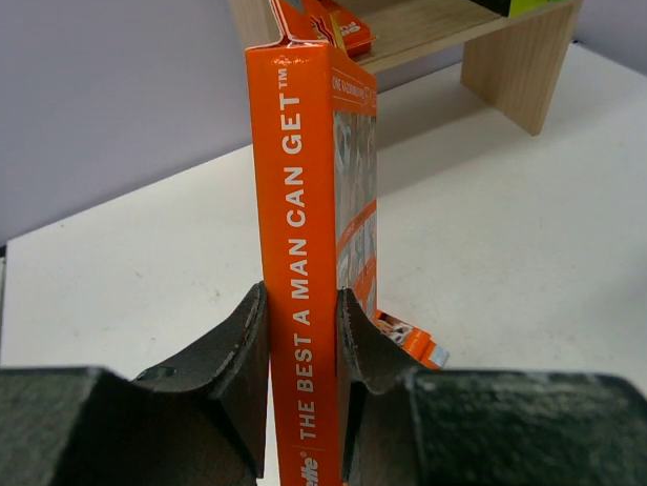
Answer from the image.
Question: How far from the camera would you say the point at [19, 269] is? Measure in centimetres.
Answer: Roughly 62.3 centimetres from the viewpoint.

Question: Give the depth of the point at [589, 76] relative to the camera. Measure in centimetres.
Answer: Approximately 74.4 centimetres.

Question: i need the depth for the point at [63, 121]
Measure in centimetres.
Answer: Close to 59.2 centimetres.

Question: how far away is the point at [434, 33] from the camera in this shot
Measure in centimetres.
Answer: I'd estimate 47.5 centimetres.

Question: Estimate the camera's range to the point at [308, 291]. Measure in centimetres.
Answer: 13.1 centimetres, roughly.

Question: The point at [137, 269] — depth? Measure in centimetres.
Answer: It's roughly 59.2 centimetres from the lens.

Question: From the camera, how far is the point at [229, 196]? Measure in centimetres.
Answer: Around 66.4 centimetres.

